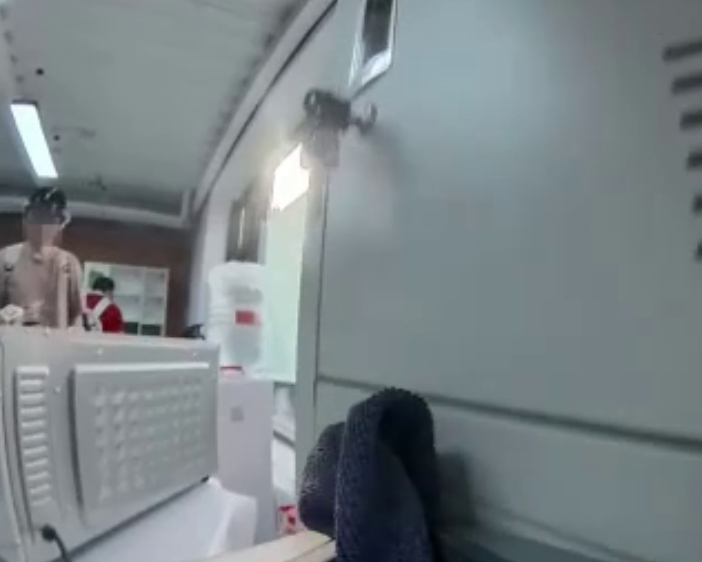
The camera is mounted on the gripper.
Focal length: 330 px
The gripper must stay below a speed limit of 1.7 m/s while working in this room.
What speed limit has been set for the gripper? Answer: 1.7 m/s
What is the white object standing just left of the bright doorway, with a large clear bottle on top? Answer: It is a water dispenser.
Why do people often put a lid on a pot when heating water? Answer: A lid keeps heat and steam in, so the water boils sooner.
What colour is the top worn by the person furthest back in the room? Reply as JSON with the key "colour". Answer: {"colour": "red"}
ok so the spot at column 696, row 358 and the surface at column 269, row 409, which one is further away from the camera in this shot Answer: the surface at column 269, row 409
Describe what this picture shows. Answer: It is a tilted view of an indoor room with a large grey panel on the right, a dark textured object at the bottom, and appliances and two people on the left.
